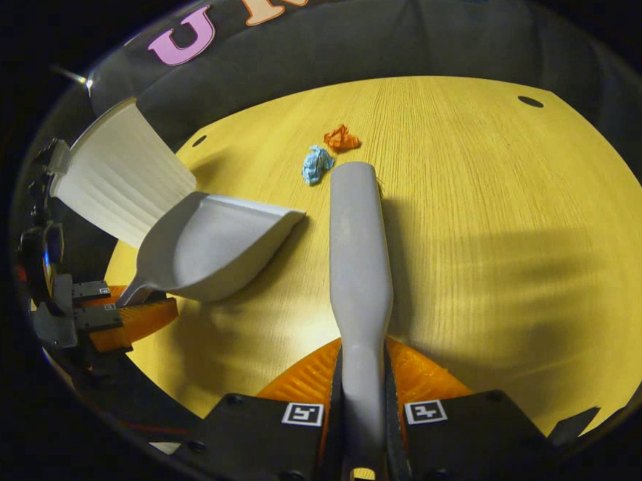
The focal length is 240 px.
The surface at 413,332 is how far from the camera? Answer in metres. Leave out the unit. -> 0.141
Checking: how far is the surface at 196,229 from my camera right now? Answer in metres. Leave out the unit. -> 0.289
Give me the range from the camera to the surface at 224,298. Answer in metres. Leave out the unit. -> 0.222
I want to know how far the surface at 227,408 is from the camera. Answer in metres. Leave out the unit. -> 0.060
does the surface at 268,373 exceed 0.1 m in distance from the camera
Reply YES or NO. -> YES.
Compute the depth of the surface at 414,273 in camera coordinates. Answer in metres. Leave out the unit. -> 0.162
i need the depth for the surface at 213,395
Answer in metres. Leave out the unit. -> 0.173
